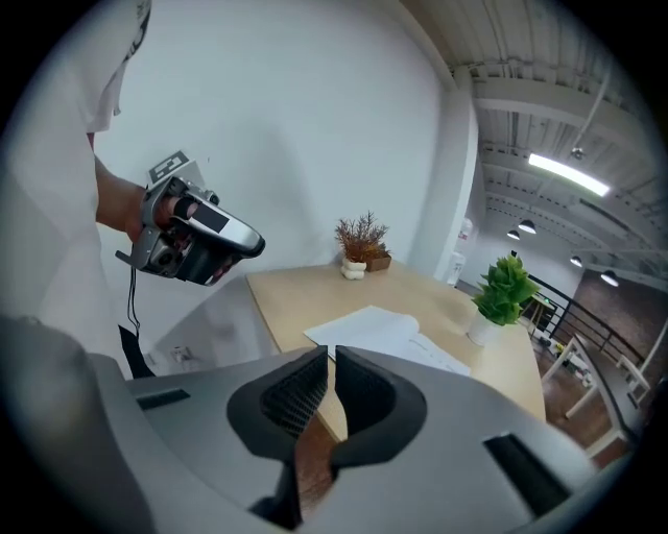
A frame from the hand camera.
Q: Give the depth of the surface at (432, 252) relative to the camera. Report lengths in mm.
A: The depth is 1303 millimetres.
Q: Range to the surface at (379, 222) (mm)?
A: Close to 935 millimetres.
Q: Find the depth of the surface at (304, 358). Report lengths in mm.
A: Maybe 91 millimetres.
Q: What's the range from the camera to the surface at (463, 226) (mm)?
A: Depth: 1559 millimetres.
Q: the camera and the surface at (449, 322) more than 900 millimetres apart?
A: No.
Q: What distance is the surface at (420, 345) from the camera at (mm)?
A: I'd estimate 332 millimetres.
